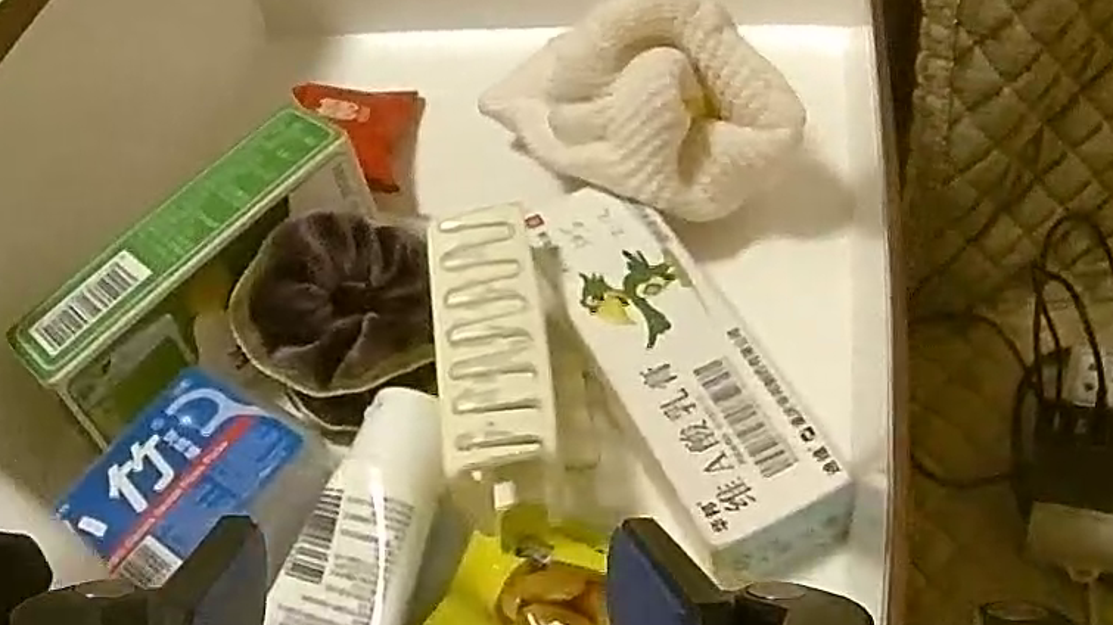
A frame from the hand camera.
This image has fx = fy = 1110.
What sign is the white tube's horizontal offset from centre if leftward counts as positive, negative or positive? positive
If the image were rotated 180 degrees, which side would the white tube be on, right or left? right
